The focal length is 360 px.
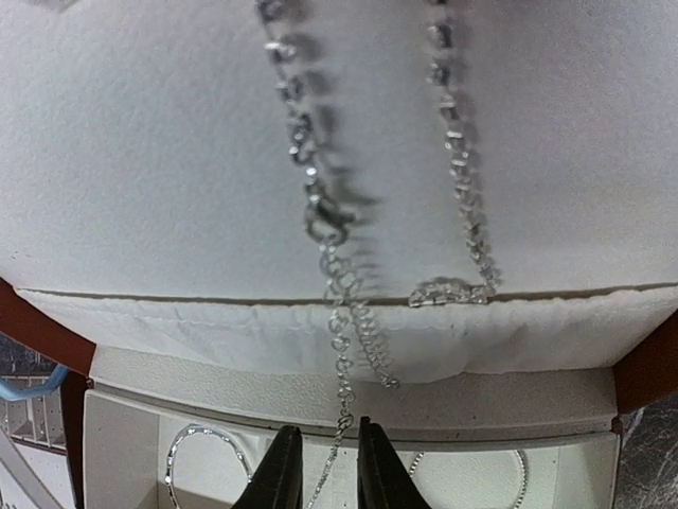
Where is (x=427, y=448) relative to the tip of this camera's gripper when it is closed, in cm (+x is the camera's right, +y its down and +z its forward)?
(3.0, 0.8, 0.5)

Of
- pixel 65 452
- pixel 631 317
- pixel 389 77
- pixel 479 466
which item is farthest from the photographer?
pixel 65 452

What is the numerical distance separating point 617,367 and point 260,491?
4.41 inches

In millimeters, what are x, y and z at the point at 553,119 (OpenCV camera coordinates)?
(26, -16, 34)

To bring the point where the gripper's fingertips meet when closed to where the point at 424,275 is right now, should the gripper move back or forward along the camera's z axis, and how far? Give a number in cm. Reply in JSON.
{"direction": "back", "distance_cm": 3.1}

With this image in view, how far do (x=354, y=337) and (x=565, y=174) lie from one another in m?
0.060

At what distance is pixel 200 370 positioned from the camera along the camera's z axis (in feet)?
0.419

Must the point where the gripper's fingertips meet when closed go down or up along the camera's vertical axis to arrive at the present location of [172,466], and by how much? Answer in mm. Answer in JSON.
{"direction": "down", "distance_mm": 73}

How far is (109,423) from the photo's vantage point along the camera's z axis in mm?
147

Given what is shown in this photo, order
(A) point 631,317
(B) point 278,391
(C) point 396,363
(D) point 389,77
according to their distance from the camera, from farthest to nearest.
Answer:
1. (B) point 278,391
2. (C) point 396,363
3. (A) point 631,317
4. (D) point 389,77

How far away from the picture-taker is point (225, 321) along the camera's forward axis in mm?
85

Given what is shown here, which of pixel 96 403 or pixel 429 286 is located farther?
pixel 96 403

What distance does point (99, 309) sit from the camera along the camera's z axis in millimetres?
95

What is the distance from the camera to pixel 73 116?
0.041 metres

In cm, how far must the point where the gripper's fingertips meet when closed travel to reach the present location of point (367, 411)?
1.7

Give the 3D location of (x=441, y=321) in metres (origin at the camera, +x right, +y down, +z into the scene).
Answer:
(0.024, 0.014, 0.075)

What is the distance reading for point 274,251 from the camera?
6.3 centimetres

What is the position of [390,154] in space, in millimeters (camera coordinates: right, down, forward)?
(7, -12, 43)

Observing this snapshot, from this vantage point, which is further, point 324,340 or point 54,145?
point 324,340

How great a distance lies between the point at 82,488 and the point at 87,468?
9.7cm

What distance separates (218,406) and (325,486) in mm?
76

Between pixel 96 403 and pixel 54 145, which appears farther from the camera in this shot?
pixel 96 403

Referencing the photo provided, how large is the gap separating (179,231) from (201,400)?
0.089 meters

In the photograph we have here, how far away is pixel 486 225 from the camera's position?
0.050 m

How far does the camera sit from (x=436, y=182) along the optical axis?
45 mm

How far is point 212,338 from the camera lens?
0.097 m
